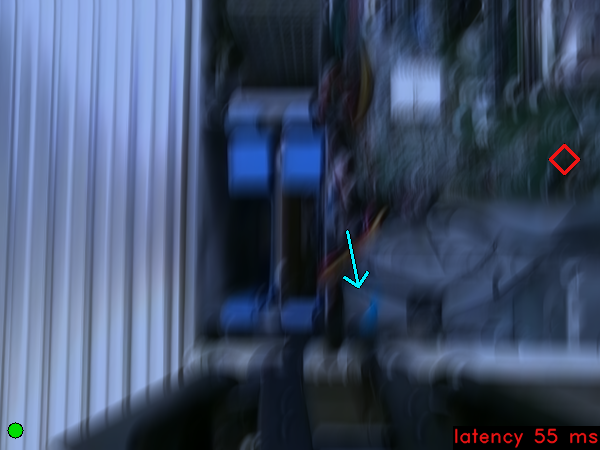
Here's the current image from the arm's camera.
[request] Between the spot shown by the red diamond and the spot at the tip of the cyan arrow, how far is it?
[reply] Roughly 23.4 centimeters
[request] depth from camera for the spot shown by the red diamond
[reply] Roughly 32.4 centimeters
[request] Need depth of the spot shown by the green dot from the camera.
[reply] Roughly 36.0 centimeters
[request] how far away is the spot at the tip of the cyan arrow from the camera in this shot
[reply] Roughly 24.0 centimeters
